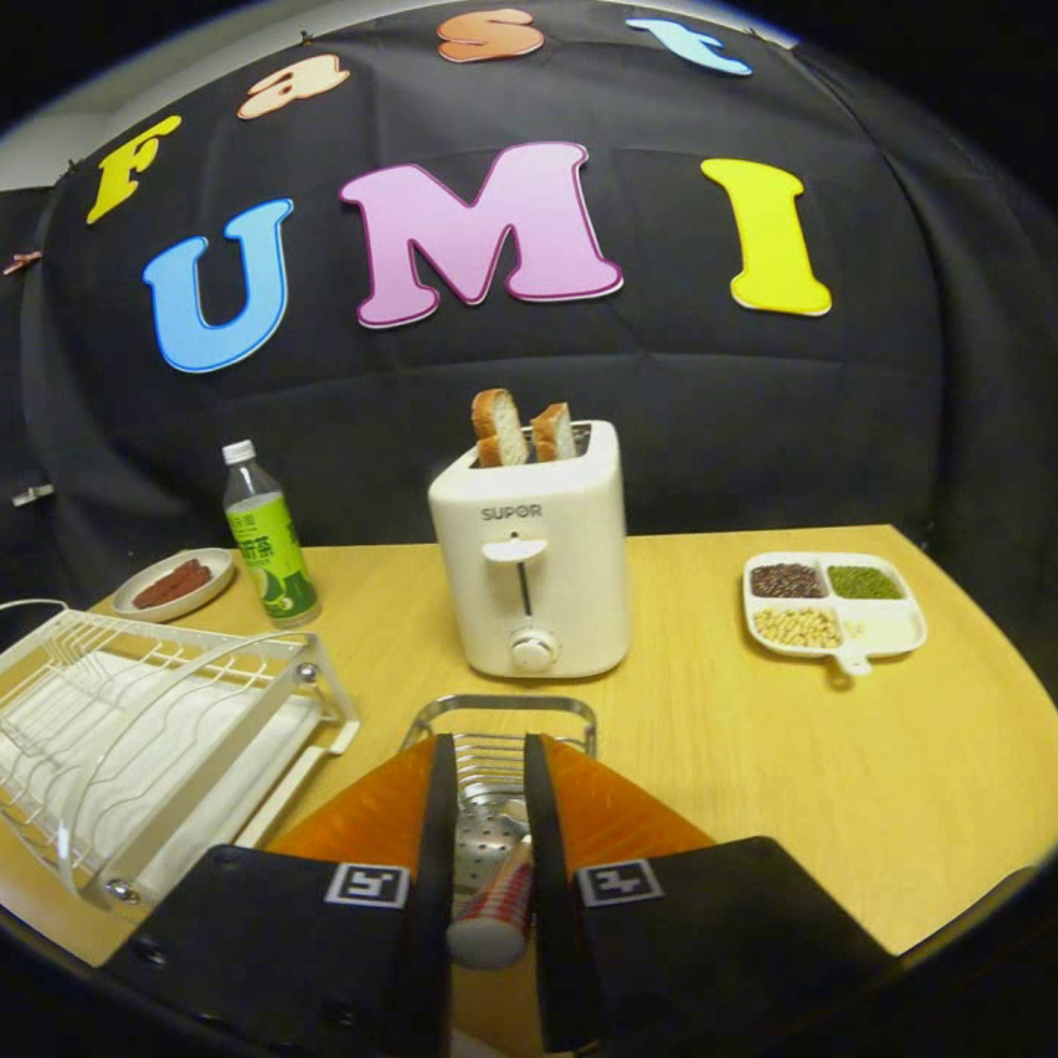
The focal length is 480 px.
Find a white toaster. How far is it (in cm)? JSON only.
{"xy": [529, 519], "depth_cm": 26.9}
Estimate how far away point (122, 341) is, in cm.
60.1
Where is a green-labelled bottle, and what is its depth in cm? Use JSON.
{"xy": [254, 494], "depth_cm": 40.4}
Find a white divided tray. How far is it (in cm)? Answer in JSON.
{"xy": [882, 622], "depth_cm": 28.3}
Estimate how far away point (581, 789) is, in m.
0.105
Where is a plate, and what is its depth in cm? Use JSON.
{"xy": [216, 556], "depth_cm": 63.4}
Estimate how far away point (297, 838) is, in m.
0.078
